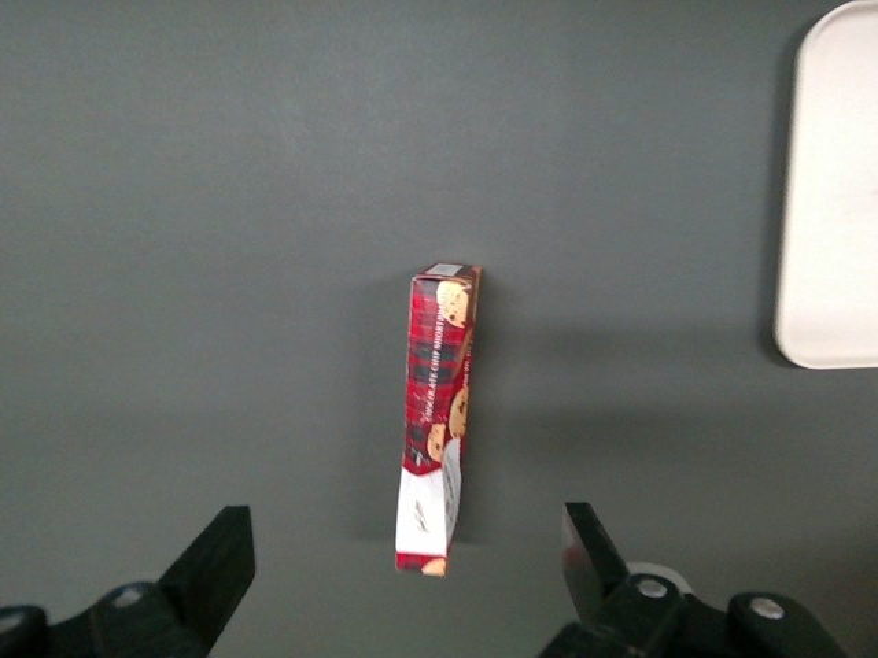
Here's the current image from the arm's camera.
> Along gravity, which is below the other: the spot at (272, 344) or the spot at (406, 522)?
the spot at (272, 344)
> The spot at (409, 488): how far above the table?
about 90 mm
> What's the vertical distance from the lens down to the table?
about 444 mm
